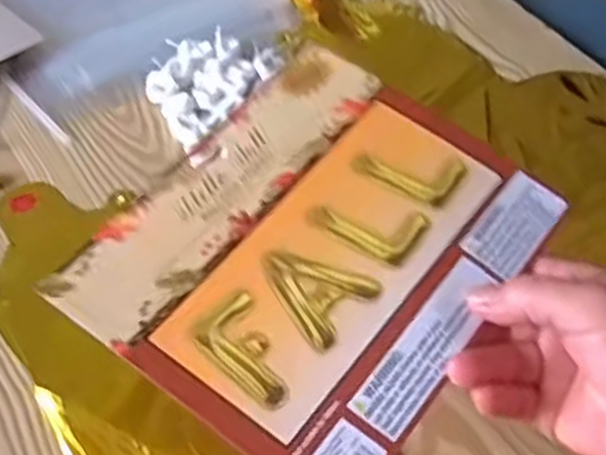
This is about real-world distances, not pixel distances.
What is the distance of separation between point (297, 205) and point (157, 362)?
3.85 inches

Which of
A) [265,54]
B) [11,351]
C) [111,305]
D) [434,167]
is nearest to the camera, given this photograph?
[111,305]

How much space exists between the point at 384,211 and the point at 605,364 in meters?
0.117

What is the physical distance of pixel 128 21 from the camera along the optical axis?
24.23 inches

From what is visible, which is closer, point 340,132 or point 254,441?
point 254,441

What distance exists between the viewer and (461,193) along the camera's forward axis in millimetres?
381

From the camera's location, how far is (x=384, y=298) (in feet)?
1.130

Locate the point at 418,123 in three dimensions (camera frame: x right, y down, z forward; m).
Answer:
(0.058, -0.052, 0.403)

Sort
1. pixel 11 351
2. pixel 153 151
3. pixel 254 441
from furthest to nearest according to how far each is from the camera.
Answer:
pixel 153 151 > pixel 11 351 > pixel 254 441

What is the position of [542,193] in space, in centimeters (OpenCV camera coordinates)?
(11.5, -1.6, 38.3)

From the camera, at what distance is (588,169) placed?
0.543m

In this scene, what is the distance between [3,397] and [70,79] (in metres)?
0.247

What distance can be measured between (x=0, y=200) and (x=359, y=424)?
0.974 ft

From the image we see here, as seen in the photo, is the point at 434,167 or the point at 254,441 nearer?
the point at 254,441

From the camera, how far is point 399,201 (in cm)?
37.4

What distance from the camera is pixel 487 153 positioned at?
394 millimetres

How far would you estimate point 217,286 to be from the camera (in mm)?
347

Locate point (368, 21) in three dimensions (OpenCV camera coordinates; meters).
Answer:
(0.052, -0.161, 0.629)

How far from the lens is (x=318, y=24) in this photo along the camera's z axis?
2.038ft

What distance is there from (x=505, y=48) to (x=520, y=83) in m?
0.043

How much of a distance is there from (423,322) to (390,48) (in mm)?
329

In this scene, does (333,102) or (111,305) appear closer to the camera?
(111,305)

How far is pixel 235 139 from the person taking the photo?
392 mm
